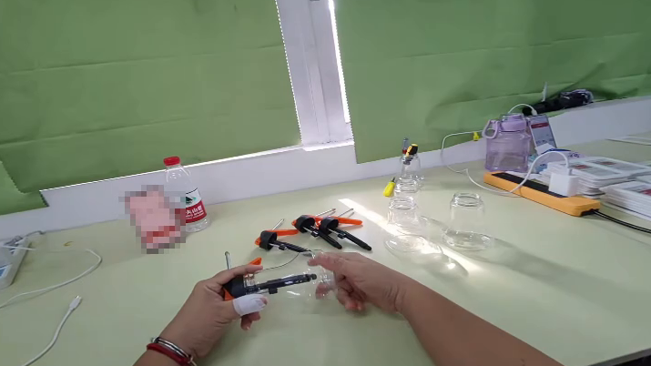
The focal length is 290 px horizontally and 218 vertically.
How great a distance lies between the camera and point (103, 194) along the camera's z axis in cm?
59.2

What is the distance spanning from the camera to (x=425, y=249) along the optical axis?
21.53 inches

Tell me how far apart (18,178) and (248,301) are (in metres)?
0.725

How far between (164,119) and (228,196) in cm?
32.3

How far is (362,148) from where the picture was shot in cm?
83.0

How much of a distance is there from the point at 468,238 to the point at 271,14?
70.0 cm

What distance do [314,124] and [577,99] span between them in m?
0.897

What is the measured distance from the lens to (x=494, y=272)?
48.8 centimetres

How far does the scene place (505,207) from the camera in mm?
630

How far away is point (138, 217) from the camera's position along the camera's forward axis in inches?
23.51

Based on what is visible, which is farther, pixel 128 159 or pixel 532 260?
pixel 128 159

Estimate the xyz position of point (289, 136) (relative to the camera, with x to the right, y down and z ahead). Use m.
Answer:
(-0.097, -0.166, 0.764)

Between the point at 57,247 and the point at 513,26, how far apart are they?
1421mm

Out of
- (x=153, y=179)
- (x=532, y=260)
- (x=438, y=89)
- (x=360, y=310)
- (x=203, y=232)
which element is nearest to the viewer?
(x=360, y=310)

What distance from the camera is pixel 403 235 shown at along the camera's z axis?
1.939ft

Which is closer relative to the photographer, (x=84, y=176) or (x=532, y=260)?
(x=532, y=260)

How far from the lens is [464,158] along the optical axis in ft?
3.057

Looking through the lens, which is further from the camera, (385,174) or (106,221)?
(385,174)

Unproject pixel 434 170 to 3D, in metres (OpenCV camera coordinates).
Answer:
(0.326, -0.057, 0.932)

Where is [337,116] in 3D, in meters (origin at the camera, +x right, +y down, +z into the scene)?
(0.035, -0.259, 0.841)

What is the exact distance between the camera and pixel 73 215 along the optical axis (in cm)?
65.6

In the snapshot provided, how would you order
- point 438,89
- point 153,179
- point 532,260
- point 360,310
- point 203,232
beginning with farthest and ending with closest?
point 438,89 > point 203,232 > point 153,179 > point 532,260 > point 360,310

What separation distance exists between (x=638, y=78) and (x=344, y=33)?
3.818 ft
